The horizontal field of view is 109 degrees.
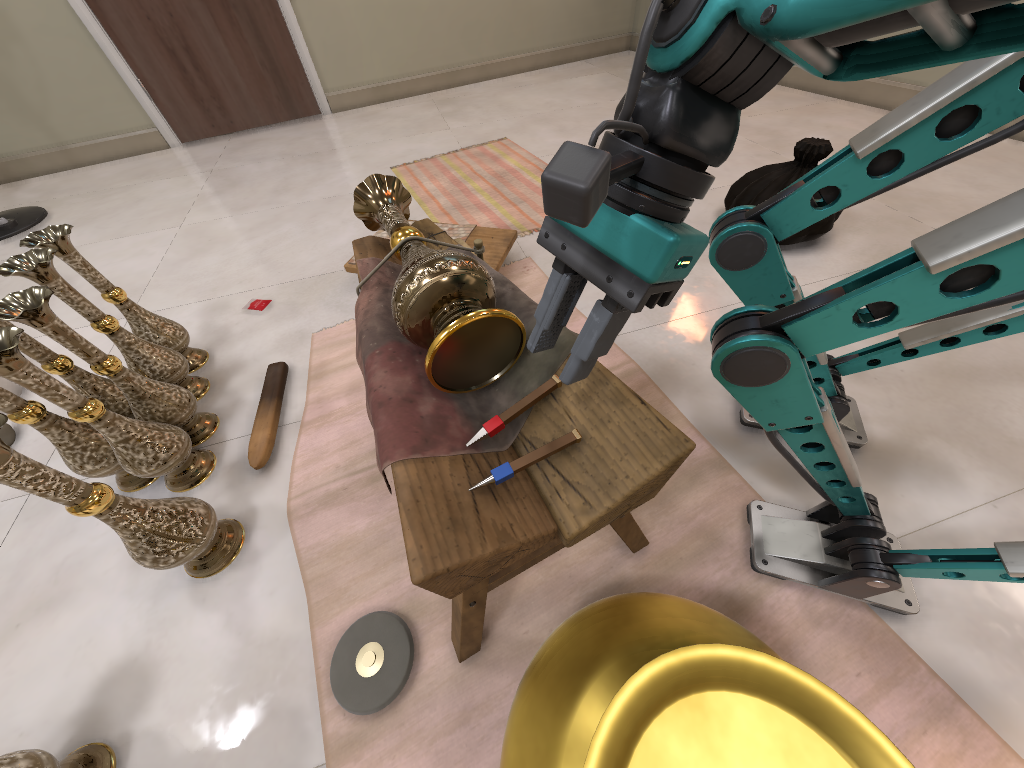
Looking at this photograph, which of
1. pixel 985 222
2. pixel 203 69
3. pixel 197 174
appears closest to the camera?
pixel 985 222

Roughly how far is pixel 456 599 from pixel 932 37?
54.5 cm

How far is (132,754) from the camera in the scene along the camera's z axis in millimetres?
485

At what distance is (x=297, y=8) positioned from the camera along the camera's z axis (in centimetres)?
192.0

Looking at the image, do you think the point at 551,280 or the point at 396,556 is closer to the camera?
the point at 551,280

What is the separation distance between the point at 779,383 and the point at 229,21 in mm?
2917

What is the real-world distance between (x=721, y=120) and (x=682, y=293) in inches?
34.93

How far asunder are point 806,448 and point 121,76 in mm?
3110

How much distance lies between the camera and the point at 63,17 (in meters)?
1.627

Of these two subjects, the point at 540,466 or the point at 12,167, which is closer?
the point at 540,466

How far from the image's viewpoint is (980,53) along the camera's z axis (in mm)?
122

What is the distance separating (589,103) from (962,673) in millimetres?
2541

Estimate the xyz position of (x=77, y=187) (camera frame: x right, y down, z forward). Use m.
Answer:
(-2.112, -0.955, 1.766)

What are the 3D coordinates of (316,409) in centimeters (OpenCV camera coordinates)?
(-44.3, 5.8, 82.3)

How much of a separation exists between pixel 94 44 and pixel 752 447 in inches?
123.81

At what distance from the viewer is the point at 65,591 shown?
0.618 m

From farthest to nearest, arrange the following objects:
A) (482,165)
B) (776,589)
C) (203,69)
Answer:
1. (203,69)
2. (482,165)
3. (776,589)

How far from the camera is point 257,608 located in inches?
22.97

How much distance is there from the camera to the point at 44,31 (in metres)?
1.629

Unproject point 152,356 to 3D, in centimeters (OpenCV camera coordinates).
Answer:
(-76.1, -5.8, 76.9)

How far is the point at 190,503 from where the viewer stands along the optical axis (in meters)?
0.572

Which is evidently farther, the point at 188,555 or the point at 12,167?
the point at 12,167

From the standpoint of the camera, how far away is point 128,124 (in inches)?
75.75
